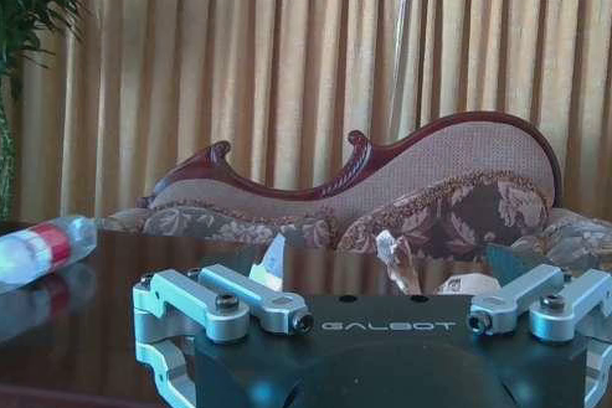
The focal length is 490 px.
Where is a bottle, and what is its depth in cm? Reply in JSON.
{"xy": [1, 264], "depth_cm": 52.7}
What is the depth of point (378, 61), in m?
2.465
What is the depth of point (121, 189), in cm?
263.4
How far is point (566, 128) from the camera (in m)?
2.424
